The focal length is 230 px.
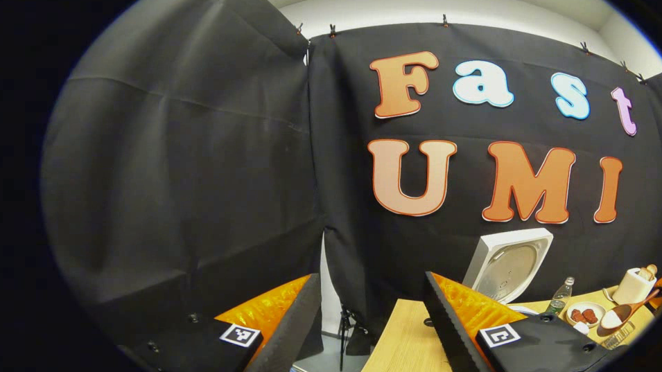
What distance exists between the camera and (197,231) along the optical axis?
1.293 ft

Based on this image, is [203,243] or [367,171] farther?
[367,171]

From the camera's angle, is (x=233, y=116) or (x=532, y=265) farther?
(x=233, y=116)

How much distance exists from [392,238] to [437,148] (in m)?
0.440

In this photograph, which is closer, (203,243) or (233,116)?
(203,243)

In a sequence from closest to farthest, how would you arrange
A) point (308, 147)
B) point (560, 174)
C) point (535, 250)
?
point (535, 250) < point (560, 174) < point (308, 147)

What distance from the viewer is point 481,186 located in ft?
2.047

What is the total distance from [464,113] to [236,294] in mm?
942

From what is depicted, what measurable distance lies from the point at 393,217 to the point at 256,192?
0.525 m

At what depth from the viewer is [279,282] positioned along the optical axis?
620mm

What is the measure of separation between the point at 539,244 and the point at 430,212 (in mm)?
441

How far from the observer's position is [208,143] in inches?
17.95

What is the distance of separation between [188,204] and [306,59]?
0.966 meters

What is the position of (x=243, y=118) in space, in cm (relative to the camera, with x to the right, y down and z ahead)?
(-25.5, -21.2, 57.1)

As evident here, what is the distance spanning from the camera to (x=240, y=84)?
1.807 feet

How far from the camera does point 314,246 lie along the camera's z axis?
0.868 meters

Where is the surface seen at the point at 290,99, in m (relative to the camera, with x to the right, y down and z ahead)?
(-0.173, -0.383, 0.806)

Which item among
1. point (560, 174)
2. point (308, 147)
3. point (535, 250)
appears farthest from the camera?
point (308, 147)

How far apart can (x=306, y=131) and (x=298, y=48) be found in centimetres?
47.9

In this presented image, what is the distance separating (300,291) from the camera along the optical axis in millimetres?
123

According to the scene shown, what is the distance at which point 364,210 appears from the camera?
0.932 metres

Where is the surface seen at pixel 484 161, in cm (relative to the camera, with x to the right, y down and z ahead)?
(51.2, -9.9, 61.3)

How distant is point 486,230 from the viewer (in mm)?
623
